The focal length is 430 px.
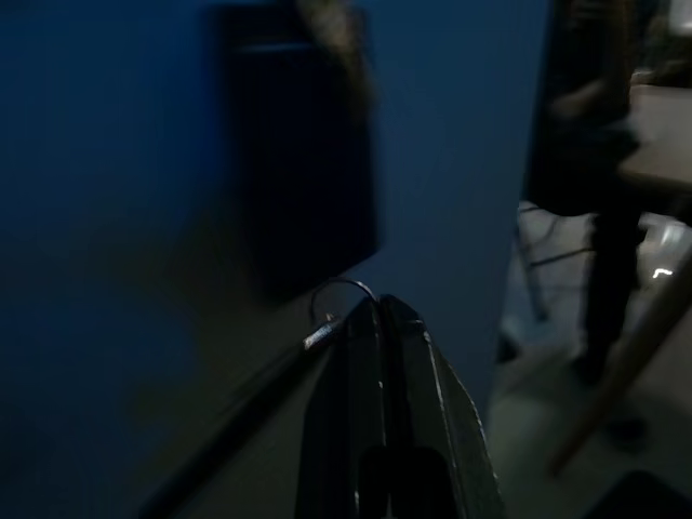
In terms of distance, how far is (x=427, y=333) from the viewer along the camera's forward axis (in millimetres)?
91

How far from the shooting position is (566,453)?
2.675 ft

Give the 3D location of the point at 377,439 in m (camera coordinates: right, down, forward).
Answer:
(0.005, 0.028, 0.067)

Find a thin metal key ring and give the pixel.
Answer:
(345, 293)

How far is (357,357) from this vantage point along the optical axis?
0.08 m

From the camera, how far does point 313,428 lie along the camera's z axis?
0.07 m

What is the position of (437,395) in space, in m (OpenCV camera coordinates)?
(0.016, 0.023, 0.075)

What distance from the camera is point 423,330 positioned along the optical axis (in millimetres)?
92

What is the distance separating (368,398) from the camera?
74 millimetres

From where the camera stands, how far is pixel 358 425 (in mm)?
69

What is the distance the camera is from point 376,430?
6.8 cm
